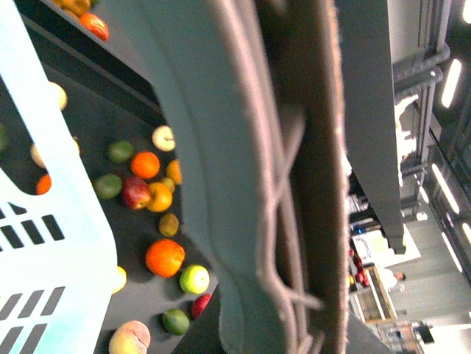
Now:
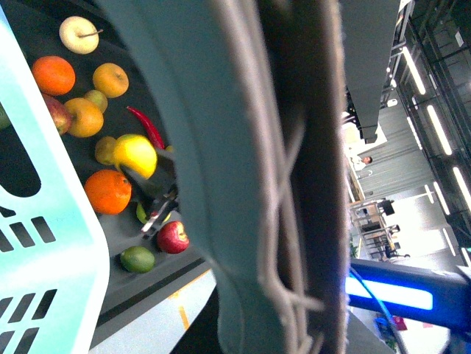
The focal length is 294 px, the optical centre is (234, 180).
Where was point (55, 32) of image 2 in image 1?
[150, 134]
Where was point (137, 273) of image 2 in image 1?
[173, 334]
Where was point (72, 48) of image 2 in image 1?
[158, 146]
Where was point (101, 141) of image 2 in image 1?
[166, 216]
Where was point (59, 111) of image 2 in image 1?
[144, 189]
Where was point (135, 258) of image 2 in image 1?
[174, 319]
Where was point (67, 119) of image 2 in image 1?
[148, 196]
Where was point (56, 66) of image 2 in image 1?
[149, 159]
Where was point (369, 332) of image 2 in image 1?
on the gripper
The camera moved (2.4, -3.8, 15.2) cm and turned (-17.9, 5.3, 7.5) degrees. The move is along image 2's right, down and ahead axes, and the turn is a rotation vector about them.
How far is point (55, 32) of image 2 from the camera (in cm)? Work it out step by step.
Same point in image 1: (150, 134)
Lens distortion: small
Without the rotation = (150, 134) rotated by (17.9, -5.3, -7.5) degrees = (97, 44)
Parallax in x = 97 − 55 = 42 px
Pixels from centre = 97 − 234 = -137 px
Depth = (focal length × move right − pixels from centre × move ahead) / parallax = (294 × 2.4 − (-137) × 15.2) / 42 = (705.6 − (-2082.4)) / 42 = 2788 / 42 = 66.4 cm
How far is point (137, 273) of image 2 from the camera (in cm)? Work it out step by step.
Same point in image 1: (173, 334)
Lens distortion: small
Without the rotation = (173, 334) rotated by (17.9, -5.3, -7.5) degrees = (165, 240)
Parallax in y = 240 − 273 = -33 px
Pixels from centre = 240 − 180 = 60 px
Depth = (focal length × move down − pixels from centre × move ahead) / parallax = (294 × (-3.8) − 60 × 15.2) / (-33) = (-1117.2 − 912) / (-33) = -2029.2 / (-33) = 61.5 cm
